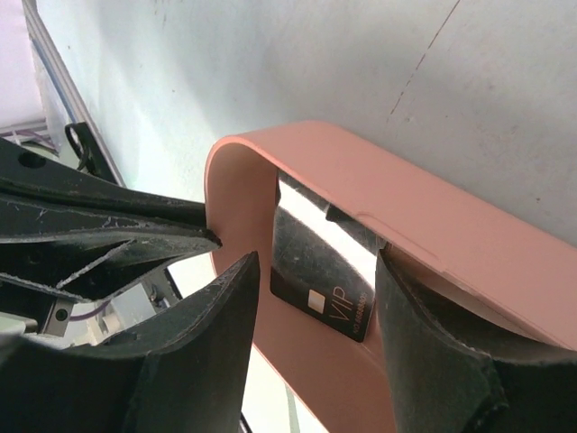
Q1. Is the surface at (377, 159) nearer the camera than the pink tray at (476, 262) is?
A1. No.

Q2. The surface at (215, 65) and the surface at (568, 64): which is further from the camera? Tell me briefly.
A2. I'd go with the surface at (215, 65).

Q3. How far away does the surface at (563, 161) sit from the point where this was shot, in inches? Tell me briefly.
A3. Estimated at 4 inches.

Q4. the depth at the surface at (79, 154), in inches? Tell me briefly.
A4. Estimated at 20 inches.

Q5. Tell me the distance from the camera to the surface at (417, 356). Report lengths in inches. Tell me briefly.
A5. About 3 inches.

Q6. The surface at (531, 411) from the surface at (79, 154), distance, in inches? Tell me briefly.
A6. 22 inches

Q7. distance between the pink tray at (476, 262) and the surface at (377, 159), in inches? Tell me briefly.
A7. Around 2 inches.

